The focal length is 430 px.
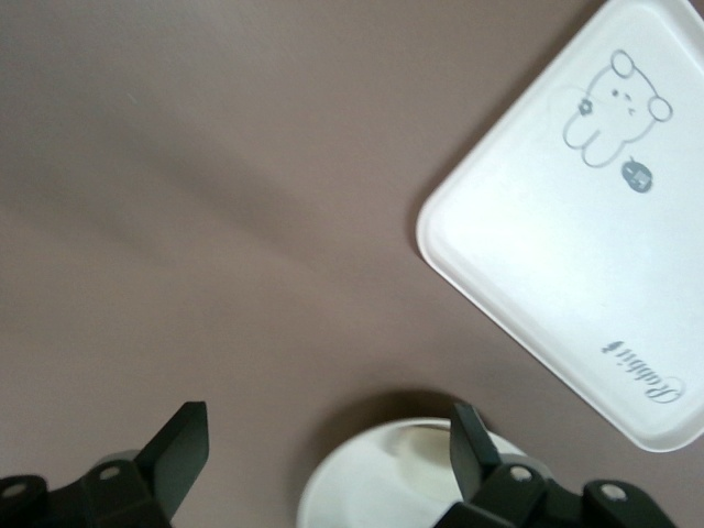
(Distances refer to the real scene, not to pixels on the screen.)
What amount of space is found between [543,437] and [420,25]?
32.5cm

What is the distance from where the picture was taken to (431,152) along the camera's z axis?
0.281m

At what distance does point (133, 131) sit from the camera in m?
0.267

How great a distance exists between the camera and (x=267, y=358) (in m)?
0.317

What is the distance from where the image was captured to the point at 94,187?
0.904 ft

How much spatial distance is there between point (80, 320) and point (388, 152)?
0.246 meters

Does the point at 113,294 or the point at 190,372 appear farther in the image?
the point at 190,372

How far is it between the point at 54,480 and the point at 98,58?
317mm

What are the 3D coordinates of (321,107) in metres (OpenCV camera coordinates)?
(-0.021, -0.102, 0.270)

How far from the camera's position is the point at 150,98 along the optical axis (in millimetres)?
263

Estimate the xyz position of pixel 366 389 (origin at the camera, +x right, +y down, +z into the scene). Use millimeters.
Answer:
(9, 94, 330)

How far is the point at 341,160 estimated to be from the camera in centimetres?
28.0

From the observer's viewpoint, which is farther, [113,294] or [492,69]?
[113,294]

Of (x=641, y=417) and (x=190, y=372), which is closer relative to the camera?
(x=190, y=372)

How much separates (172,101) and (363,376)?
23.1cm

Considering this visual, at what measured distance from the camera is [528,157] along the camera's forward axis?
282mm

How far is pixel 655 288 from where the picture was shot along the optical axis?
0.315 m

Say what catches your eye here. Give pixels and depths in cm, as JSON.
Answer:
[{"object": "plate", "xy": [384, 484], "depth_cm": 35.4}]
